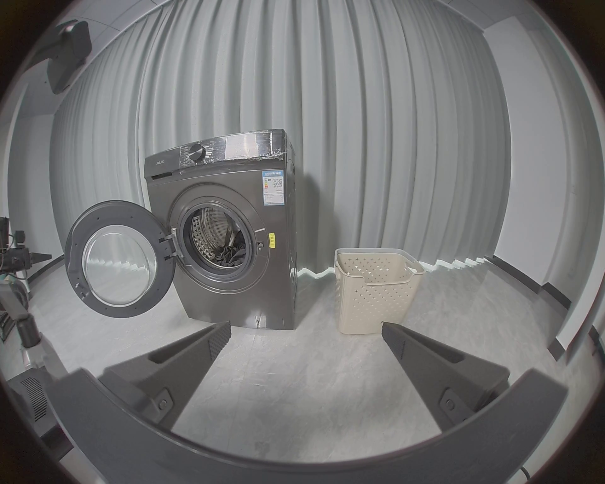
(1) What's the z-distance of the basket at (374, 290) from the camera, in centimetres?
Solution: 60.2
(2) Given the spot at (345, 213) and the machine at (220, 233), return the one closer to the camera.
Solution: machine at (220, 233)
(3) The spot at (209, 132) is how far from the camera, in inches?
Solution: 34.6
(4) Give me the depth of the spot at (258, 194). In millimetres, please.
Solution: 506
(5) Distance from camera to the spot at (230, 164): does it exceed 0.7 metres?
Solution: no
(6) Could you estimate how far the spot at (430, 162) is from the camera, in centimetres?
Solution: 91.2
